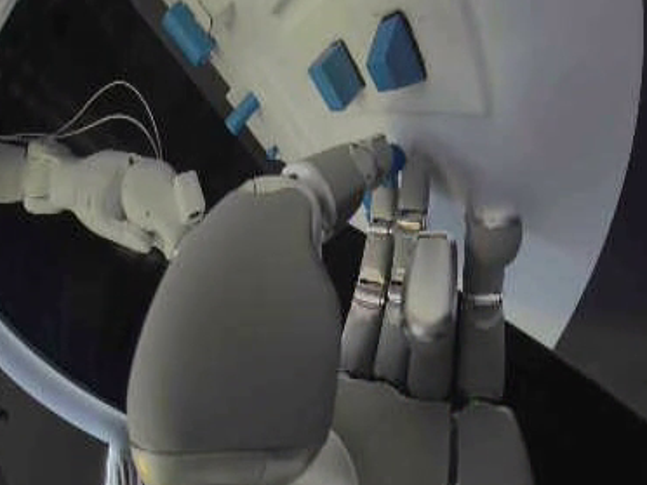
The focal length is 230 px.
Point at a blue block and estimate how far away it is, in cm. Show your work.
Location: (395, 61)
Edges: (381, 23), (402, 86)
Apparent size = sqrt((402 - 381)^2 + (86 - 23)^2) = 66 px
True size ≈ 2.1 cm
Distance = focal length * true size / apparent size = 230 * 2.1 / 66 = 7.3 cm
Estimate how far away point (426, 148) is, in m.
0.108
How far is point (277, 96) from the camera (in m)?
0.189
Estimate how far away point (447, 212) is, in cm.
13.3
